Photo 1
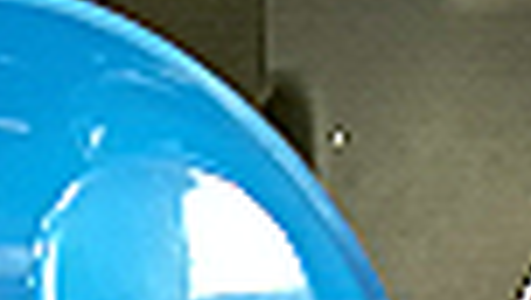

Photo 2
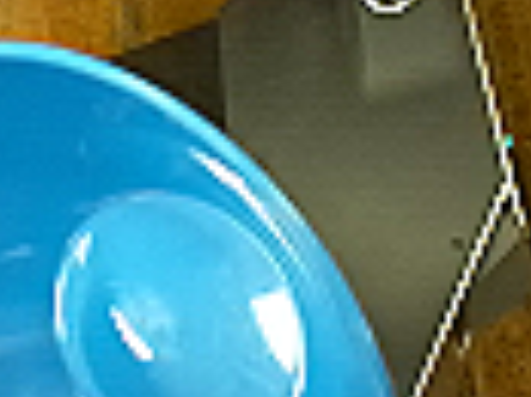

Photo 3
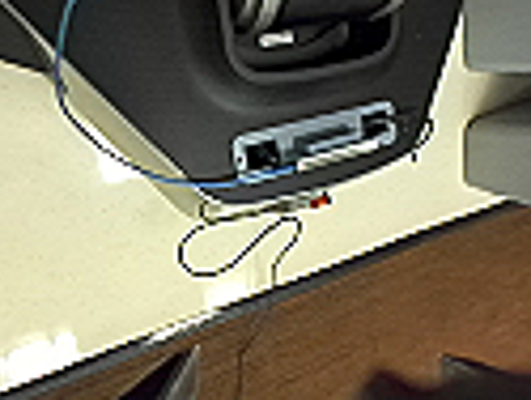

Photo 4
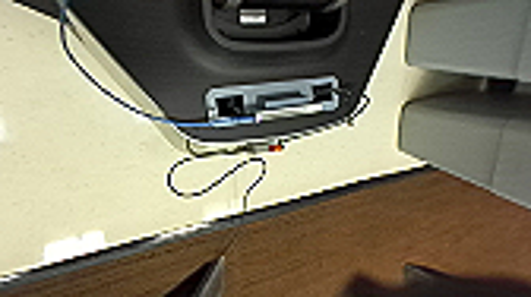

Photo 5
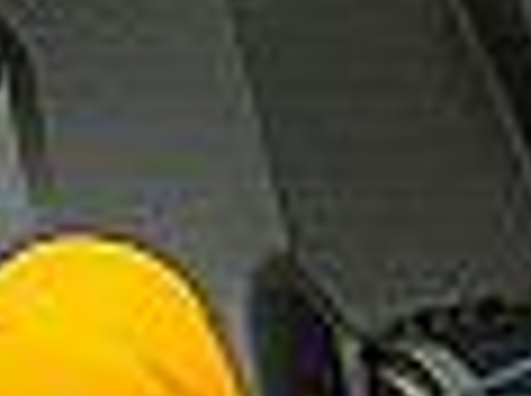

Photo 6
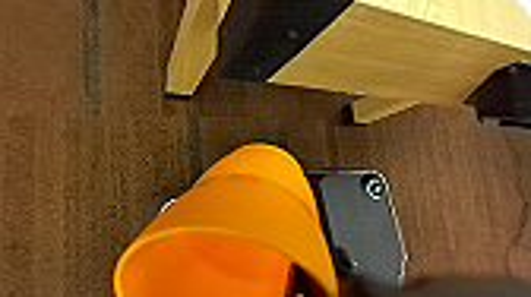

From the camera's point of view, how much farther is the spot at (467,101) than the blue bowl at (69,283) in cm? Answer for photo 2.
24.0 cm
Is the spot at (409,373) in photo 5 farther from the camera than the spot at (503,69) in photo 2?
No
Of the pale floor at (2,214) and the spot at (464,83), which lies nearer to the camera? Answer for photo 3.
The pale floor at (2,214)
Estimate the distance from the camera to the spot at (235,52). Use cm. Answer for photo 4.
37.9 cm
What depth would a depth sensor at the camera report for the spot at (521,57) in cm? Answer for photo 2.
69.9 cm
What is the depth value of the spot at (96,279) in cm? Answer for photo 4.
76.3 cm
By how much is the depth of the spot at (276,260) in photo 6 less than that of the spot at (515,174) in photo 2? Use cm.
26.1 cm
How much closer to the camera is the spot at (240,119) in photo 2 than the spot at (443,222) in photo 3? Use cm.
60.9 cm
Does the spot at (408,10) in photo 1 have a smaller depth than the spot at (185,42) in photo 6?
Yes
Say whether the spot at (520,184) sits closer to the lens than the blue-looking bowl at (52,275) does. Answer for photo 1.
No
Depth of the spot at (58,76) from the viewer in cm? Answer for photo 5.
45.2 cm
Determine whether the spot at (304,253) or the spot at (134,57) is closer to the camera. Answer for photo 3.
The spot at (134,57)
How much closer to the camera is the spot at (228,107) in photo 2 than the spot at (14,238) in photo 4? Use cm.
14.1 cm
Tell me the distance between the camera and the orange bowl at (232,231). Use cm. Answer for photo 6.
10.7 cm
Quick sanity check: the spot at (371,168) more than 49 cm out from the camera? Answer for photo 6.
Yes
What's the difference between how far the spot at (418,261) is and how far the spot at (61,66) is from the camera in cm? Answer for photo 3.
75.0 cm
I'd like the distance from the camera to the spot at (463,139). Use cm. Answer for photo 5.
55.8 cm
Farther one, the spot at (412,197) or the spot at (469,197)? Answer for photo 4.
The spot at (469,197)
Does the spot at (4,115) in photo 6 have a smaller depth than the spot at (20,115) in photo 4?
No
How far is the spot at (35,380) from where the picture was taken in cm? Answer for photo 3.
73.8 cm
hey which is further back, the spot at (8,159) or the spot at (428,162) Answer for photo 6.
The spot at (428,162)
